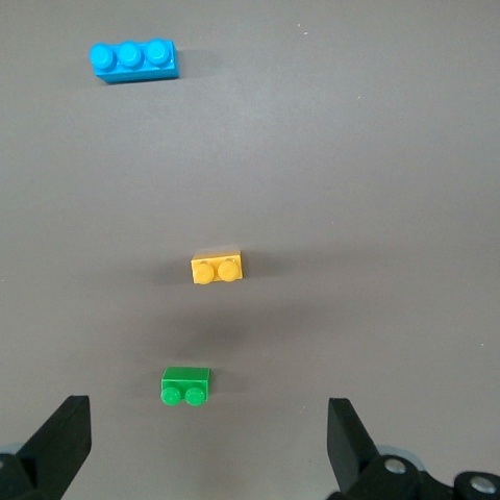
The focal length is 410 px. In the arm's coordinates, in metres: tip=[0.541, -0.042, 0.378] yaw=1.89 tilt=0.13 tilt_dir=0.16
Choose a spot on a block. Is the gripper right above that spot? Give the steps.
Block: at (183, 382)
Going straight down, the gripper lands at: (234, 237)
Gap right in the picture ≈ -0.072 m
Gap up in the picture ≈ -0.190 m
Picture right, in the arm's axes = (cos(yaw), sin(yaw)) = (cos(1.89), sin(1.89)) = (-0.314, 0.949)
Picture up, in the arm's axes = (-sin(yaw), cos(yaw)) = (-0.949, -0.314)
Move = gap right × picture right + gap up × picture up = -0.072 × (-0.314, 0.949) + (-0.190) × (-0.949, -0.314) = (0.203, -0.009) m
New position = tip + move = (0.541, -0.042) + (0.203, -0.009) = (0.744, -0.051) m
Distance to move = √(0.203² + (-0.009)²) = 0.203 m
Lined up (within 0.02 m)? 0.203 ≥ 0.02, so no
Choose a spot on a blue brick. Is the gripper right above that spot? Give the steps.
Blue brick: at (130, 61)
Going straight down, the gripper lands at: (234, 237)
Gap right in the picture ≈ -0.111 m
Gap up in the picture ≈ 0.213 m
Picture right, in the arm's axes = (cos(yaw), sin(yaw)) = (cos(1.89), sin(1.89)) = (-0.314, 0.949)
Picture up, in the arm's axes = (-sin(yaw), cos(yaw)) = (-0.949, -0.314)
Move = gap right × picture right + gap up × picture up = -0.111 × (-0.314, 0.949) + 0.213 × (-0.949, -0.314) = (-0.167, -0.172) m
New position = tip + move = (0.541, -0.042) + (-0.167, -0.172) = (0.374, -0.214) m
Distance to move = √((-0.167)² + (-0.172)²) = 0.240 m
Lined up (within 0.02 m)? 0.240 ≥ 0.02, so no
